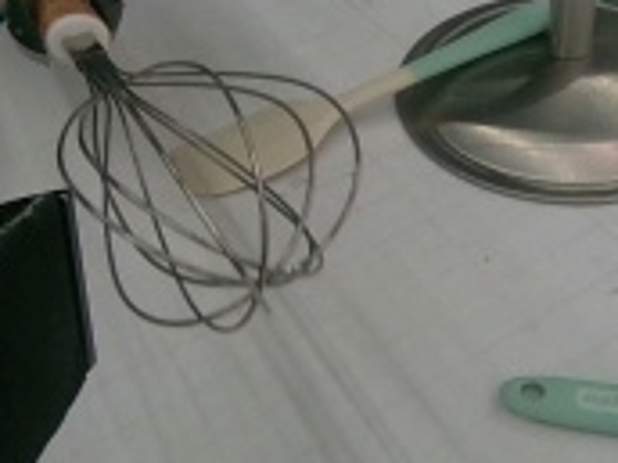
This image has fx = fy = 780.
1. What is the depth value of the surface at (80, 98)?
approximately 37.6 centimeters
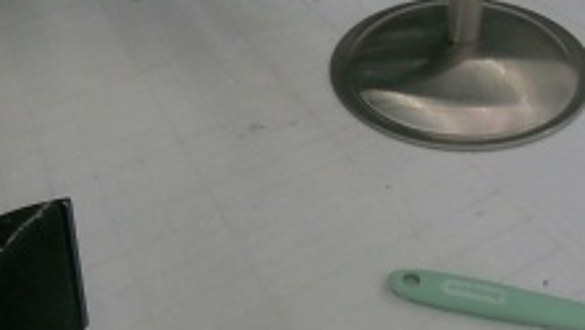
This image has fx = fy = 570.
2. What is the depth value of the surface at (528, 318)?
approximately 21.3 centimeters
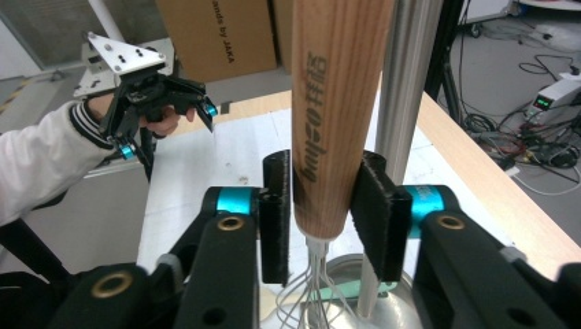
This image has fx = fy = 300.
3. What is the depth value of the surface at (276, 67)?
approximately 207.7 centimeters
